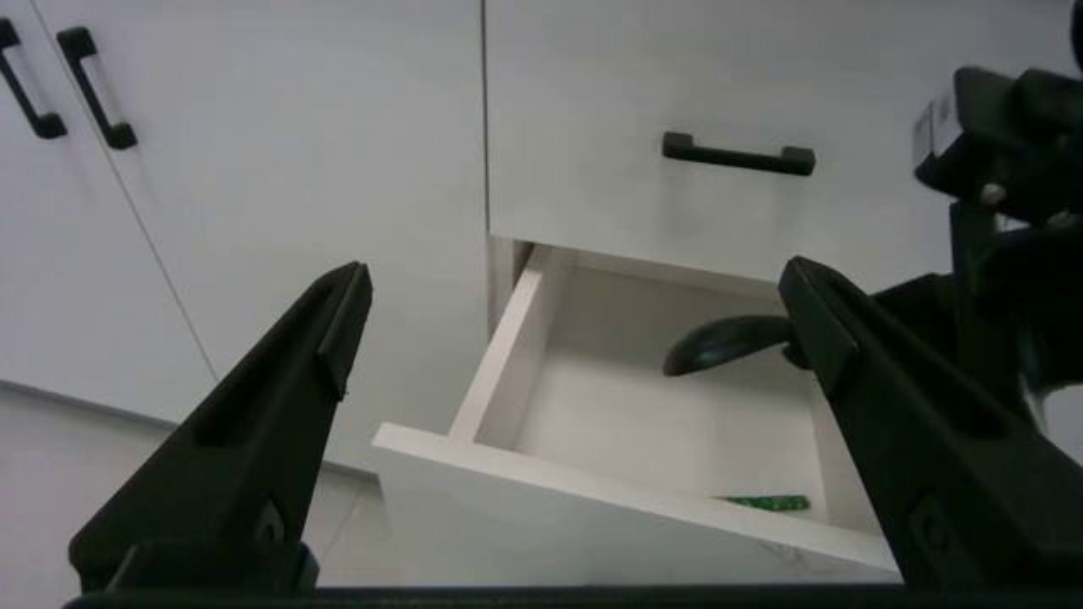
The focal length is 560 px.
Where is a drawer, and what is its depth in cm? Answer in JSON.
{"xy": [577, 472], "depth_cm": 31.6}
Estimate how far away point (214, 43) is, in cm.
43.5
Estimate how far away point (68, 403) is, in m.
0.93
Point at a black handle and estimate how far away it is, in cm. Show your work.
Position in the image: (796, 163)
Edge pixels: (664, 145), (814, 163)
Size in pixels = sqrt((814 - 664)**2 + (163 - 145)**2) = 151 px
Physical size ~ 10.0 cm
Depth = focal length * physical size / size in pixels = 560 * 10.0 / 151 = 37.1 cm
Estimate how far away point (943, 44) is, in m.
0.33
